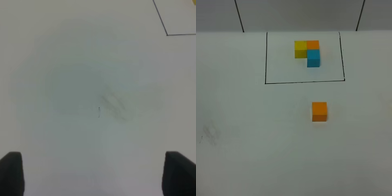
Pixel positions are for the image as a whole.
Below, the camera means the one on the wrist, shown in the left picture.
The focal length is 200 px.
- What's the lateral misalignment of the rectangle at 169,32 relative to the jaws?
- 168mm to the right or so.
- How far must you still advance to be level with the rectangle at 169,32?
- 345mm more.
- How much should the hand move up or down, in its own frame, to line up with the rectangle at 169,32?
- Approximately 30mm up.
